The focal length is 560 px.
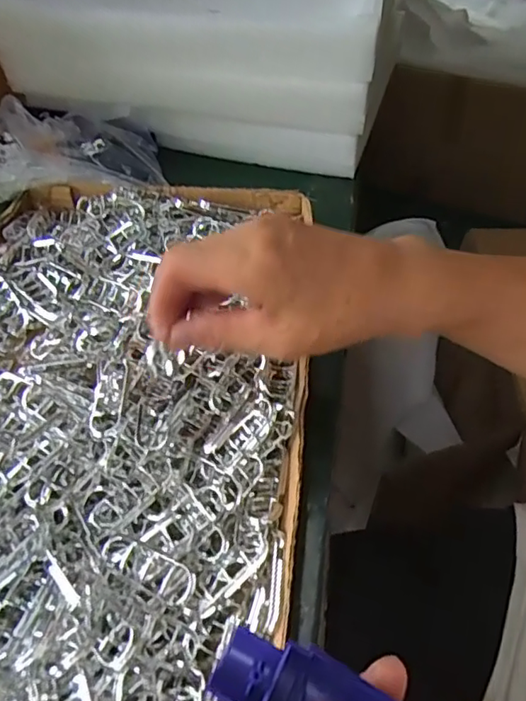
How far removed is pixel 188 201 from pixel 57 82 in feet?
0.669

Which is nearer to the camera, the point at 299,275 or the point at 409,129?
the point at 299,275

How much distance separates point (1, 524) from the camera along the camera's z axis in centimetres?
31.4

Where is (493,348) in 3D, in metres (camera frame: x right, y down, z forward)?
(0.147, -0.001, 0.349)

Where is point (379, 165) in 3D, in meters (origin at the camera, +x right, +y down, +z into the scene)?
(0.345, -0.550, 1.599)

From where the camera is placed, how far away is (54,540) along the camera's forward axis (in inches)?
12.33

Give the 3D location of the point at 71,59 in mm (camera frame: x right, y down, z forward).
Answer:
(-180, -273, 509)

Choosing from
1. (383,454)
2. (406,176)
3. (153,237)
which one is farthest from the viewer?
(406,176)

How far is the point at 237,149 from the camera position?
0.547 metres

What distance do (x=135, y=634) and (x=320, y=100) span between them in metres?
0.423

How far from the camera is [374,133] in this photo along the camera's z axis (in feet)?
4.864

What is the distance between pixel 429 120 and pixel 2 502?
1.429 meters

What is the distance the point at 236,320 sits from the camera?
0.292 m

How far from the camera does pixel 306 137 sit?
0.510m

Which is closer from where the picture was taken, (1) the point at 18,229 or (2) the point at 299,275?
(2) the point at 299,275

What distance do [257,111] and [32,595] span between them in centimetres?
41.6

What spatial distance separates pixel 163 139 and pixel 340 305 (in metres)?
0.374

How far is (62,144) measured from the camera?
53.2cm

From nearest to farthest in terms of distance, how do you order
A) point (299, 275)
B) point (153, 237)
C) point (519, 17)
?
point (299, 275), point (153, 237), point (519, 17)

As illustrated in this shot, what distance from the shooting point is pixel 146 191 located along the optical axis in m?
0.476

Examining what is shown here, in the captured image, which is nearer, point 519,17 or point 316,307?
point 316,307

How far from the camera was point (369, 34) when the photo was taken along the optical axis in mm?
431

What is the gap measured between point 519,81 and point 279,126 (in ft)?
3.382
